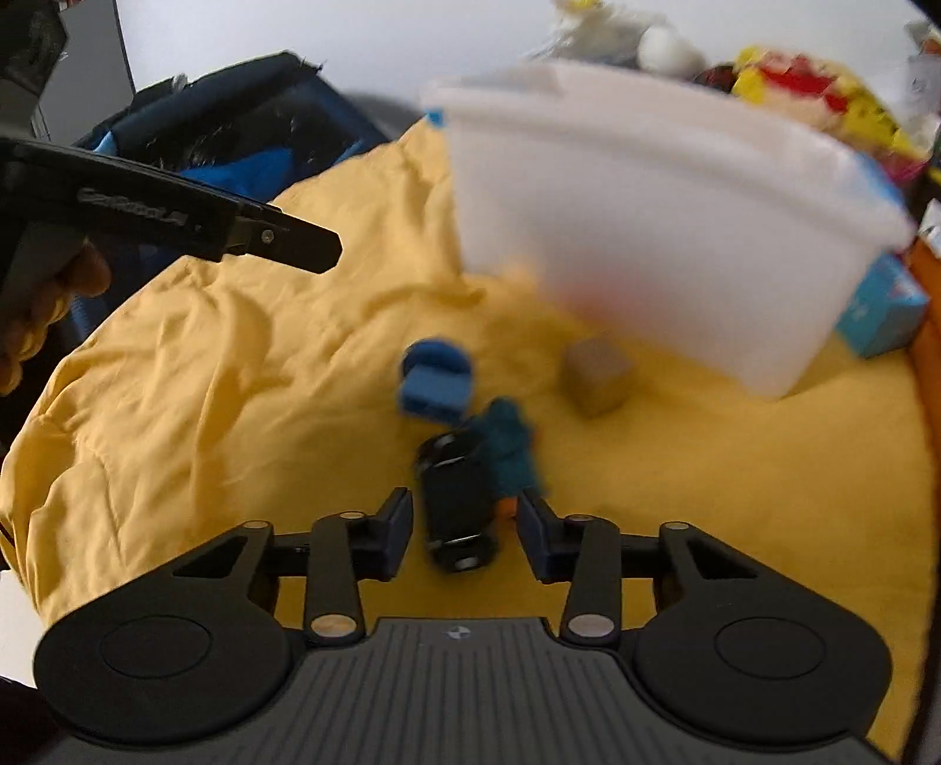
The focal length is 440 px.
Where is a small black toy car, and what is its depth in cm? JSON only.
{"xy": [456, 509], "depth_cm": 17.2}
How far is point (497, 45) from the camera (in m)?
0.658
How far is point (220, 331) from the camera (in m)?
0.271
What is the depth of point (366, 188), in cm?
38.8
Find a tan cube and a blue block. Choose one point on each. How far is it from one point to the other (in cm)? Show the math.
Tan cube: pixel (597, 377), depth ≈ 20.9 cm
Blue block: pixel (436, 383), depth ≈ 20.8 cm
Difference across the image ≈ 7.9 cm
Depth difference = 20.9 - 20.8 = 0.1 cm
Distance = sqrt(difference across the image^2 + depth difference^2) = sqrt(7.9^2 + 0.1^2) = 7.9 cm
